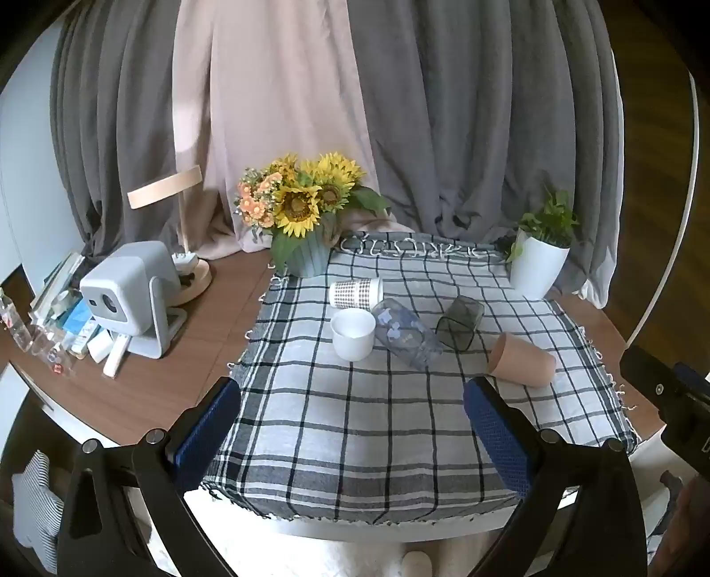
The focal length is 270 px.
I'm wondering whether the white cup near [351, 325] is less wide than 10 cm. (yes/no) Yes
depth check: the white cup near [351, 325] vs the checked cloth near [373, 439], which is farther The white cup
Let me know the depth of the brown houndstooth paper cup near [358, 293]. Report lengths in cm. 49.1 cm
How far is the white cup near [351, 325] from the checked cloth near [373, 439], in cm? 17.3 cm
